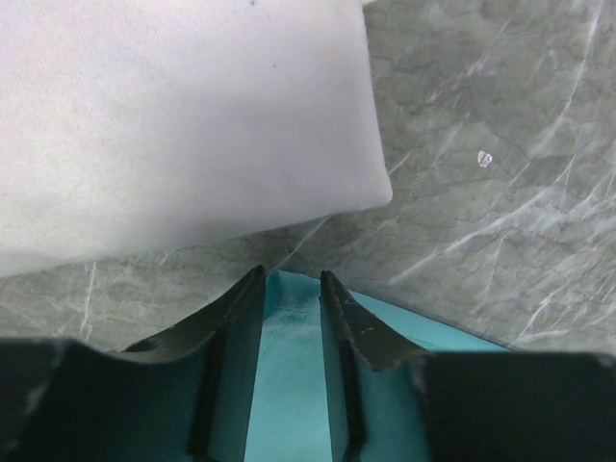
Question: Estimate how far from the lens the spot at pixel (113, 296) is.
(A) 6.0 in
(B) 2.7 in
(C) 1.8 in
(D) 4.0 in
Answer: (A) 6.0 in

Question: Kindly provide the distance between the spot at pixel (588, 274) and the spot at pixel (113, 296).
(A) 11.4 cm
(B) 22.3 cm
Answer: (B) 22.3 cm

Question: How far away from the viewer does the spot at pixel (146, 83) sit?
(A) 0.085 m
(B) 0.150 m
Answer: (A) 0.085 m

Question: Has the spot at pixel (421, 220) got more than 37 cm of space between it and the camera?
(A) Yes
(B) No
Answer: (B) No

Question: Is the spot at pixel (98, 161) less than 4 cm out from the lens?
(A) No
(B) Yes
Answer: (A) No

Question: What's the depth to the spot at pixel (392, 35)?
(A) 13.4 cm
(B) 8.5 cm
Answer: (A) 13.4 cm

